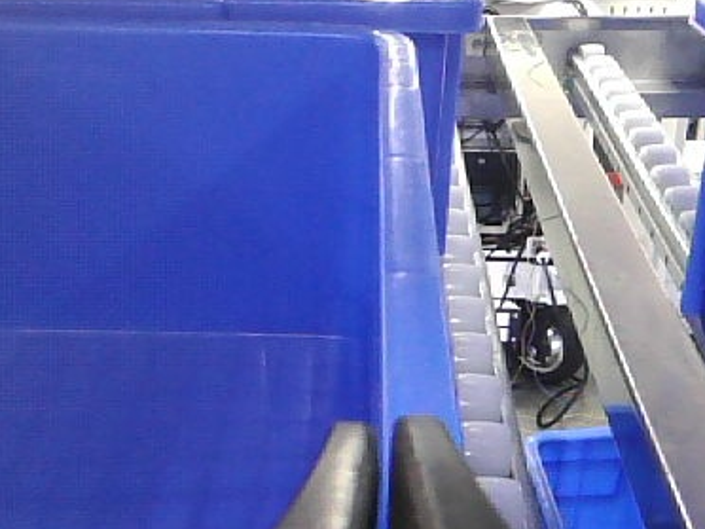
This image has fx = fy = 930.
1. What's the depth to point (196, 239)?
43.9 cm
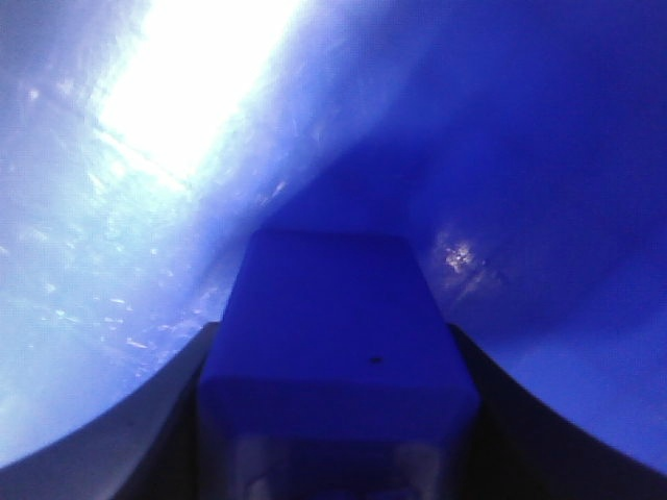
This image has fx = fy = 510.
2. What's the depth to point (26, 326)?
15.8 cm
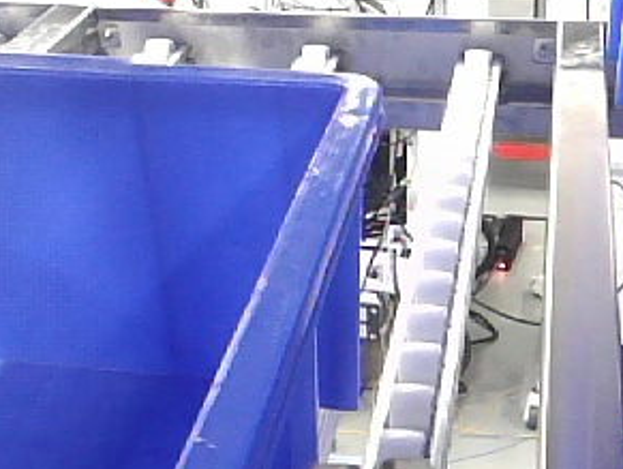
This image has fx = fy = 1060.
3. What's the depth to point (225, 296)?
52.4 cm
